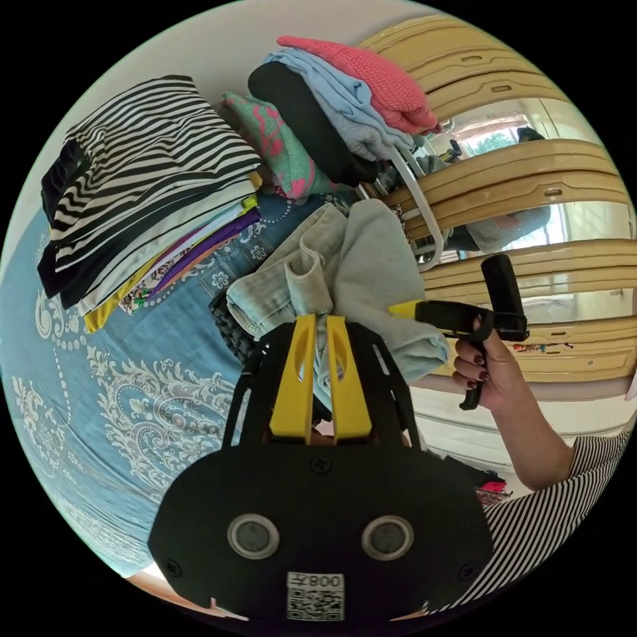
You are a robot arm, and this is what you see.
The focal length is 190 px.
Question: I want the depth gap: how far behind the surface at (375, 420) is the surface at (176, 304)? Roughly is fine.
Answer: ~29 centimeters.

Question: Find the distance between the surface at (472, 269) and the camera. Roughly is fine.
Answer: ~58 centimeters.

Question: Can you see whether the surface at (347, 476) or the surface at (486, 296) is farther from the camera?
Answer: The surface at (486, 296).

